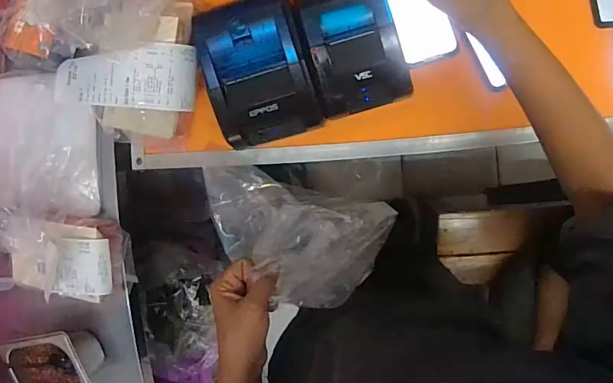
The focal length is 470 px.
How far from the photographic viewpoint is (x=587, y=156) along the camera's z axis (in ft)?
1.147

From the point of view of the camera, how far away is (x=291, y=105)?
53.5 cm

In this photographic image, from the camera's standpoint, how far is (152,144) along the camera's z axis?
627mm

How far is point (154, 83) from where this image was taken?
1.690ft

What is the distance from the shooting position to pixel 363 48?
514 millimetres

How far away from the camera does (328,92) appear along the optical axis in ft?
1.747

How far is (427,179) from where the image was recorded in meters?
1.384

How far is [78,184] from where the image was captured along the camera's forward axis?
62.2cm

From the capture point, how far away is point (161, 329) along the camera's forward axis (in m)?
0.994

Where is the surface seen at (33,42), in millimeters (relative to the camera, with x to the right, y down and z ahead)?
(-408, -197, 584)
